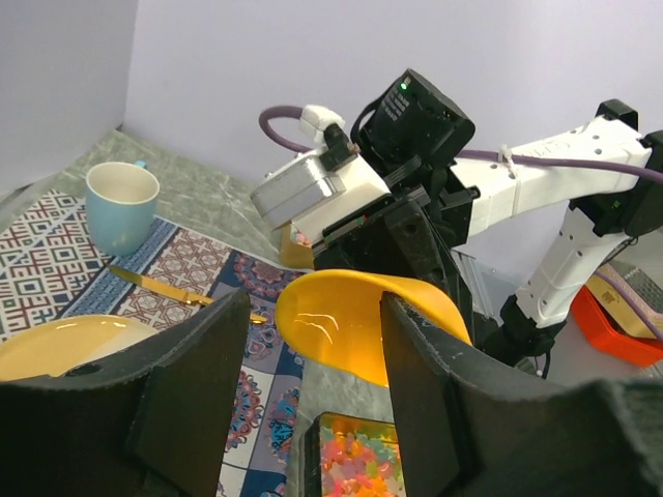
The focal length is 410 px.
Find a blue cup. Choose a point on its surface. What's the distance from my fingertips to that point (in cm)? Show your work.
Where the fingertips would meet: at (314, 299), depth ≈ 14.9 cm
Blue cup: at (122, 191), depth ≈ 52.3 cm
Ahead = object depth - fingertip depth = 52.3 - 14.9 = 37.4 cm
Right of the fingertips ≈ -26.4 cm
Down from the fingertips ≈ -9.6 cm
Distance = √(ahead² + right² + down²) = √(37.4² + (-26.4)² + (-9.6)²) = 46.8 cm
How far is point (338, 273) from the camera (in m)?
0.139
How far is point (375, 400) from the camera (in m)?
0.551
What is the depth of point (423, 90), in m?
0.277
